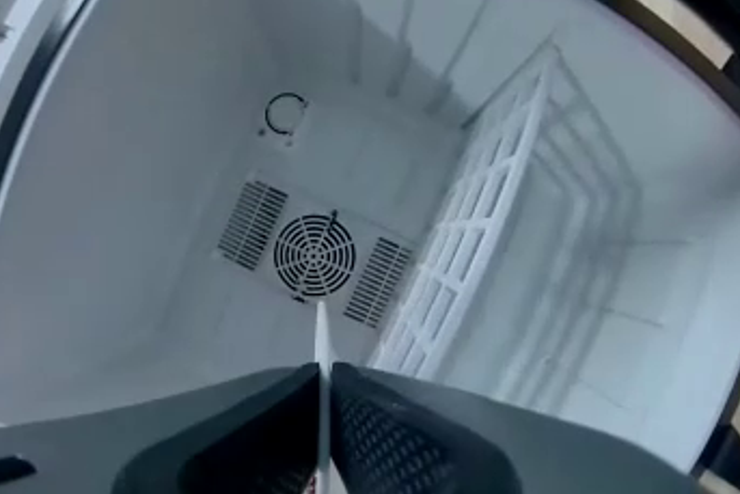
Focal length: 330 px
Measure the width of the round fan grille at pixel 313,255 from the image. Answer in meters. 0.080 m
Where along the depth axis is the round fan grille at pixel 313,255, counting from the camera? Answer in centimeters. 32.1 cm
